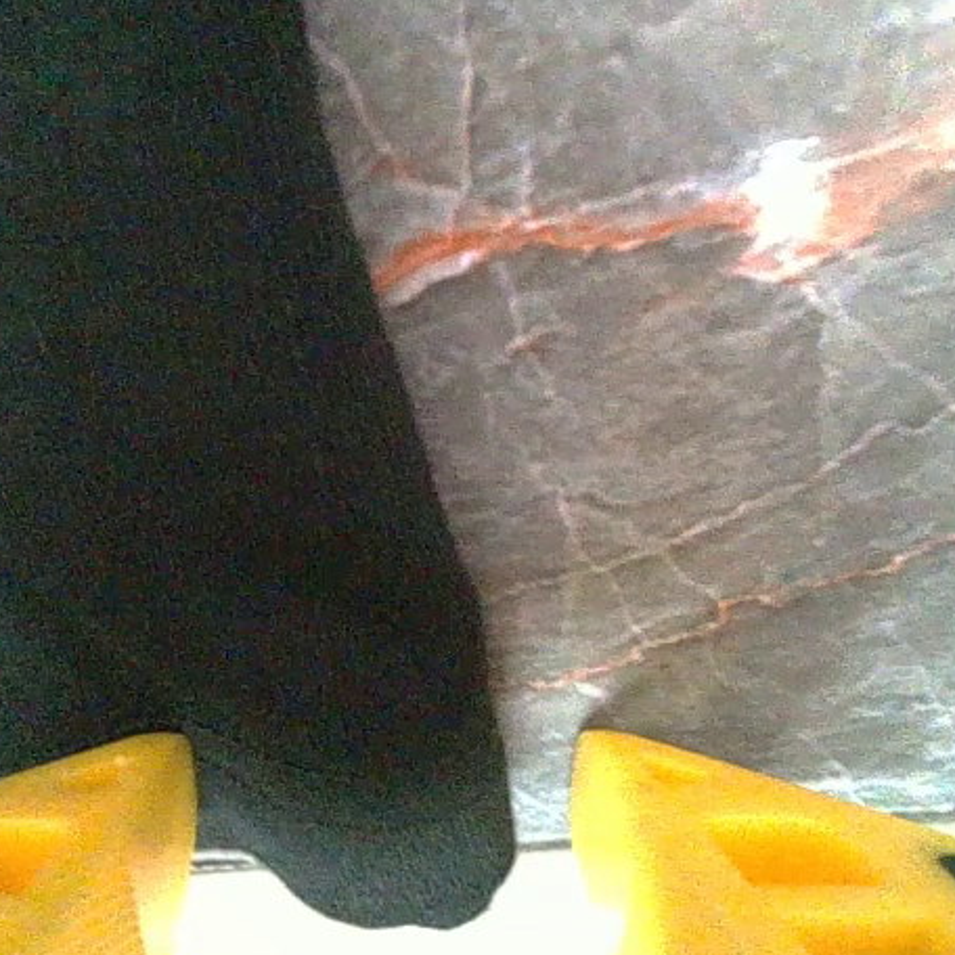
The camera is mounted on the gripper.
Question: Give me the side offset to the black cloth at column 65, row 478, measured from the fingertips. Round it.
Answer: 3 cm to the left, approximately.

